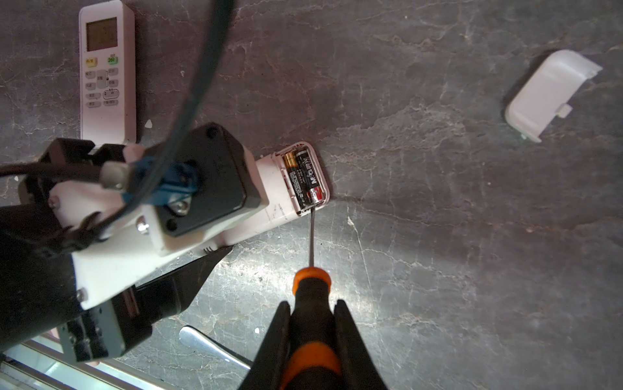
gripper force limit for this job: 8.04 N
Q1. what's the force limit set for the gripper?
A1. 8.04 N

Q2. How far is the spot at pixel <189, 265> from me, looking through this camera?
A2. 142 millimeters

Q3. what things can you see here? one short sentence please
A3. there are two white remotes, some batteries, a loose white cover, a screwdriver, a shiny metal utensil and robot gripper parts on a grey surface.

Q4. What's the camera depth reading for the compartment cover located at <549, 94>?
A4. 152 millimeters

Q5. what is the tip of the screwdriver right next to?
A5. the batteries in the open compartment

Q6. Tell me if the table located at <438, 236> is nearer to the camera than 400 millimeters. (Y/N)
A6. Y

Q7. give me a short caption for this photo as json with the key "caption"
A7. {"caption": "a robot gripper working on an open remote on a grey marbled surface"}

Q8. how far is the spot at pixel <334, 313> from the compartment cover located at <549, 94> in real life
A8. 203 millimeters

